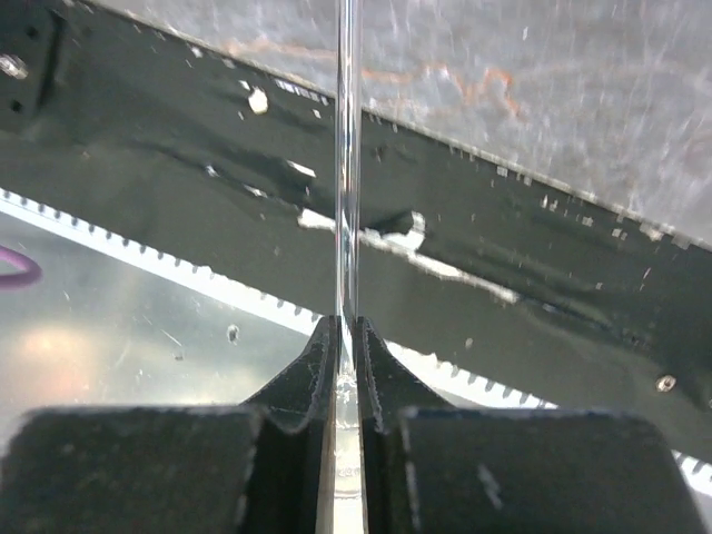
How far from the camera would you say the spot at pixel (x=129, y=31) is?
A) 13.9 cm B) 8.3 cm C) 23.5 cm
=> C
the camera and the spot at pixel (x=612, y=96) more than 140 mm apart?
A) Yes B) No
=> A
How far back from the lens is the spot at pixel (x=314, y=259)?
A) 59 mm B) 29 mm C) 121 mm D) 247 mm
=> D
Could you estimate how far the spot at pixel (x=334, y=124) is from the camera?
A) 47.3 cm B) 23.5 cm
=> B
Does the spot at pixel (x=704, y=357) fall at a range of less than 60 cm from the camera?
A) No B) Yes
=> B
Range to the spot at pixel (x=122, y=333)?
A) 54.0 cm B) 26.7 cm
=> B
